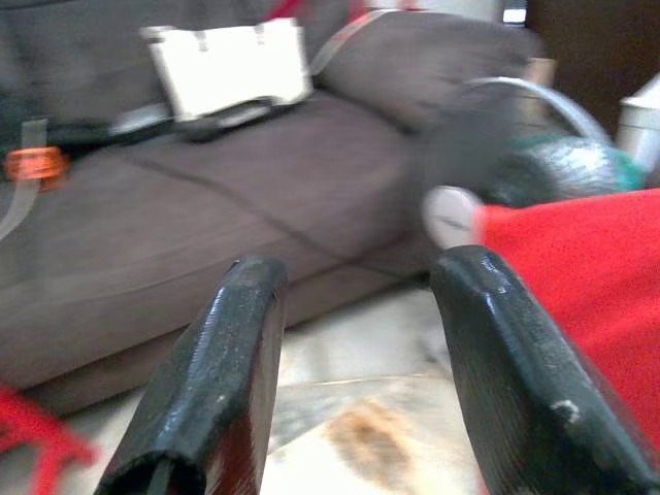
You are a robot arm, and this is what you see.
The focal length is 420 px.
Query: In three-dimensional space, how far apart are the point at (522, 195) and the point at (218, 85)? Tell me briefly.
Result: Going straight from the point at (522, 195) to the point at (218, 85) covers 25.5 inches.
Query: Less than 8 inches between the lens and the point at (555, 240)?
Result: no
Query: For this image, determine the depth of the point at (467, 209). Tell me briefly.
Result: Measured from the camera, the point at (467, 209) is 22.3 inches away.
